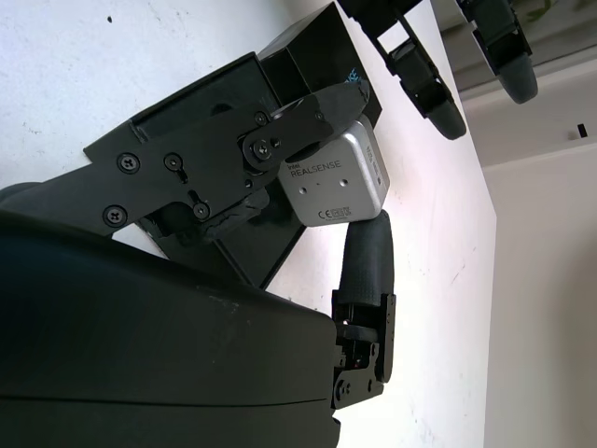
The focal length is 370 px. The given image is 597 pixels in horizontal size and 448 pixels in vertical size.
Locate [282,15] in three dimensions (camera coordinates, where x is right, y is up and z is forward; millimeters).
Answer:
(-20, 169, 294)

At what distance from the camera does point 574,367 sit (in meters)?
0.591

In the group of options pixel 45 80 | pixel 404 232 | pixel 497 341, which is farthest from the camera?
pixel 497 341

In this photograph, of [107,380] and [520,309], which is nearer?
[107,380]

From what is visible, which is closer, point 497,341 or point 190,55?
point 190,55

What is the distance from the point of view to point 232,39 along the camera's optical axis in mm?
239

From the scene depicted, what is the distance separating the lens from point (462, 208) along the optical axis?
63.5 centimetres

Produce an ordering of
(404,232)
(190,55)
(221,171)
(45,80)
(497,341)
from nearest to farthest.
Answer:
(221,171), (45,80), (190,55), (404,232), (497,341)

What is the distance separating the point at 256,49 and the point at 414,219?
11.13 inches

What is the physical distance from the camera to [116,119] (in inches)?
6.54

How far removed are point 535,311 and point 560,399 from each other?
16.4cm

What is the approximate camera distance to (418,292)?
0.430 metres

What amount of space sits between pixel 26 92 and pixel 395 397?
1.186 feet

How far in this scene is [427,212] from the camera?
492 millimetres

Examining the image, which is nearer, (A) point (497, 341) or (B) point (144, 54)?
(B) point (144, 54)

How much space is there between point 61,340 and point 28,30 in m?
0.149

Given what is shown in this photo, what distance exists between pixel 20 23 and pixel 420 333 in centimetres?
42.0

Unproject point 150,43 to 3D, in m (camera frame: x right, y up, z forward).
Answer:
(-0.080, 0.093, 0.186)

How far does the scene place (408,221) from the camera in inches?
17.11

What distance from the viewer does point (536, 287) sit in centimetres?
72.0

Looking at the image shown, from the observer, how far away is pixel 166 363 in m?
0.060

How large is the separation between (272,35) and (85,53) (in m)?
0.156

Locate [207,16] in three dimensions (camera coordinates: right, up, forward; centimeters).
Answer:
(-6.1, 12.8, 22.3)
